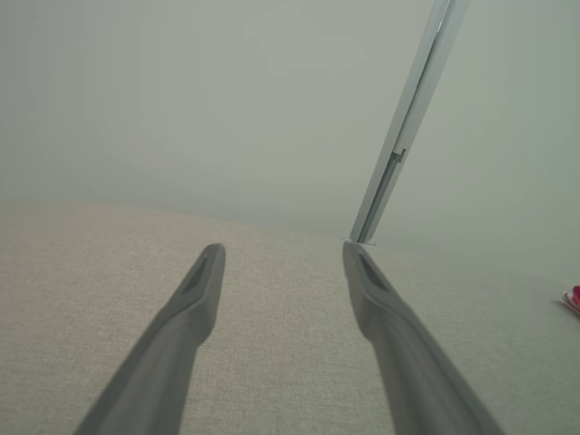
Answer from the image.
Which one is deeper in the image, the spot at pixel (110, 200) or the spot at pixel (496, 277)?
The more distant is the spot at pixel (110, 200).

Report the depth value at the spot at pixel (538, 22). Answer in cm. No need to be exact.
I'd say 64 cm.

Estimate the distance that separates the spot at pixel (538, 22) and the spot at pixel (479, 107). Answer in cm. No need to be exact.
~21 cm

From this vantage point, how far off is the spot at pixel (479, 107)? Answer in cm. No need to be exact.
It's roughly 71 cm from the lens.

what is distance between the spot at pixel (306, 376) and the spot at pixel (323, 241)
Answer in cm. No need to be exact.
Around 25 cm, point to point.

Can you estimate how far the spot at pixel (496, 277) is from the spot at pixel (110, 200)? Answer in cm. No need to be exact.
About 82 cm, straight-line.

how far away is the spot at pixel (323, 241) from the camera in this shot
Answer in cm. No need to be exact.
46 cm.

What depth does the camera see the spot at pixel (542, 189) at? Answer in cm. No need to be exact.
Somewhere near 80 cm.

